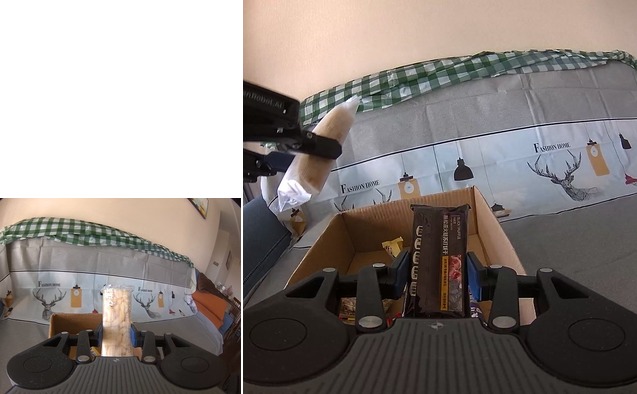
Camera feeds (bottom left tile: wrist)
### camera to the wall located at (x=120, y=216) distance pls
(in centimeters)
63.0 cm

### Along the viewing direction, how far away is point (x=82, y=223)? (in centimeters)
49.8 cm

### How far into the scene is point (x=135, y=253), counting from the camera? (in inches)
26.7 in

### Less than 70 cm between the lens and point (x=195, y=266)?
No

